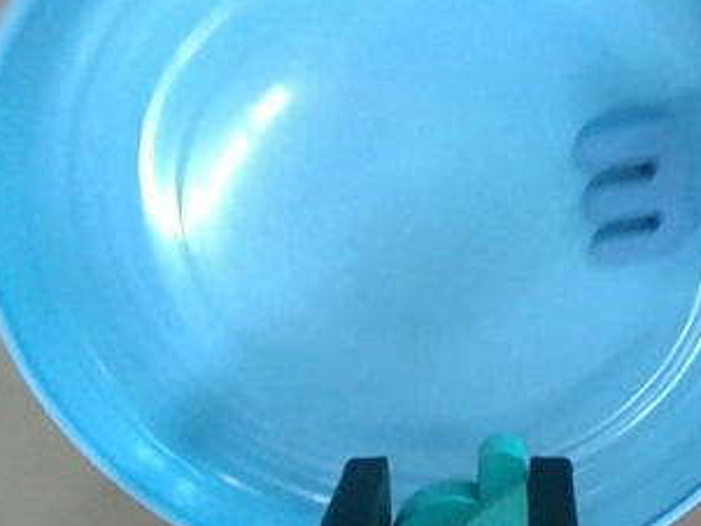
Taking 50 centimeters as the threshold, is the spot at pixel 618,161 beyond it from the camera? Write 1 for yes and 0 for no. 0
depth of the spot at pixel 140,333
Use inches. 9.9 inches
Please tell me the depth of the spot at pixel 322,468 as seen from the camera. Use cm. 26.3 centimeters
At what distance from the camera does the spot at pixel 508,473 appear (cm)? 14.9 centimeters
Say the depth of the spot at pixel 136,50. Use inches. 8.6 inches
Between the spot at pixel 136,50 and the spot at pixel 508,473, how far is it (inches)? 5.2 inches
